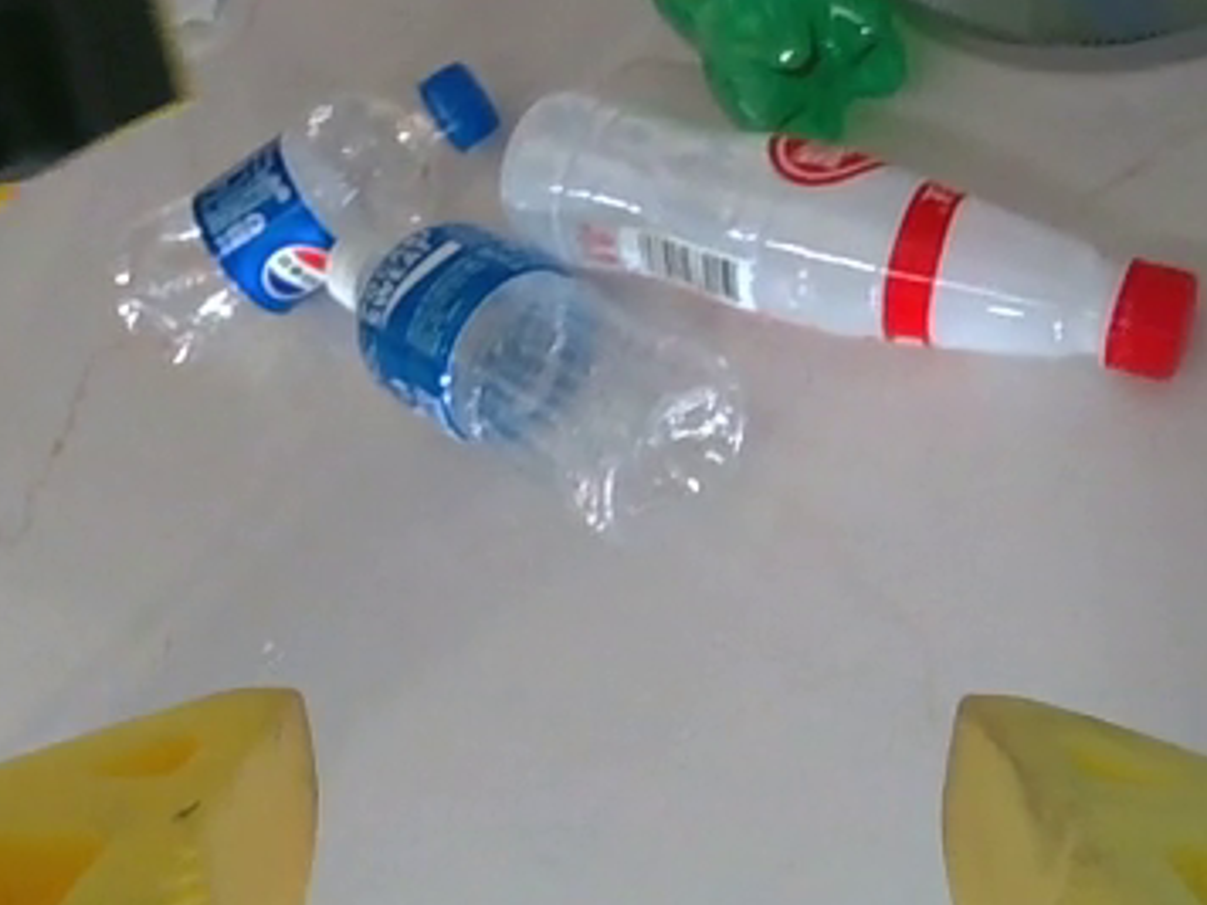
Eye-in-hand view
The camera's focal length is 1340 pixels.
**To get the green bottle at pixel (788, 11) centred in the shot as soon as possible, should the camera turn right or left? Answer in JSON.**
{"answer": "right"}

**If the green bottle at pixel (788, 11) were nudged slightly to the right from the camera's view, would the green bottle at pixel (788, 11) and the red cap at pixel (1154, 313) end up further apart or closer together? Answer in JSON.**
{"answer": "closer together"}

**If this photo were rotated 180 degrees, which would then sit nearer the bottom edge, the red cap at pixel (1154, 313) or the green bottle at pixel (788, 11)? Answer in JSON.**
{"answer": "the green bottle"}

